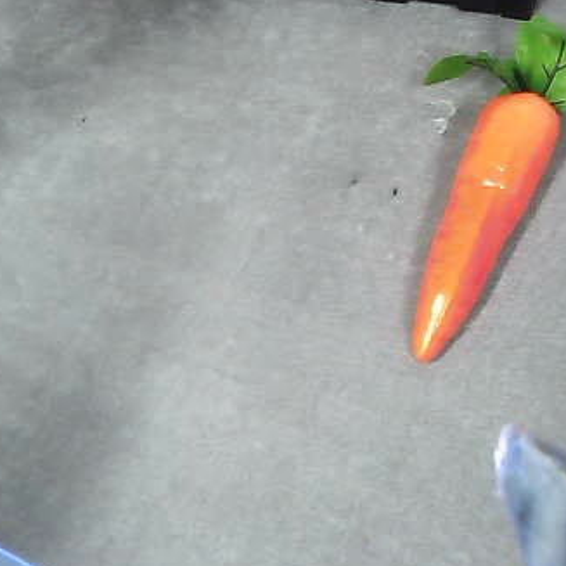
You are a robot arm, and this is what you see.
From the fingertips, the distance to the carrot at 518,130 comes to 294 millimetres.
